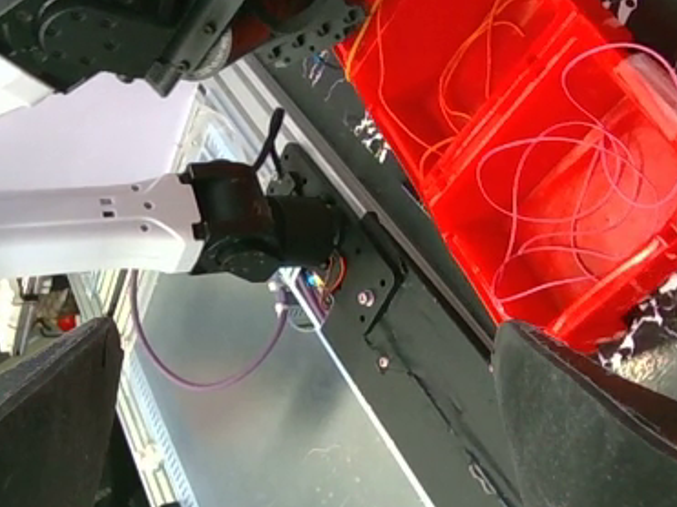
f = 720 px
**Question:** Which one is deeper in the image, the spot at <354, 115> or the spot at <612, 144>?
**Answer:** The spot at <354, 115>.

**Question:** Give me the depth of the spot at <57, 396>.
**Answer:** 10.9 centimetres.

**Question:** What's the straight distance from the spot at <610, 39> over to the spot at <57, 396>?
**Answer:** 33.0 centimetres.

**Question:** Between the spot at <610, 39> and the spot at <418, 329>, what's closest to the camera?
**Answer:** The spot at <610, 39>.

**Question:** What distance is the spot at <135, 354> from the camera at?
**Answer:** 101.4 centimetres.

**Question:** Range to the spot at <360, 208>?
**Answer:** 61.5 centimetres.

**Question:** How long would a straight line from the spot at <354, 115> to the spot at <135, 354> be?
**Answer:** 55.8 centimetres.

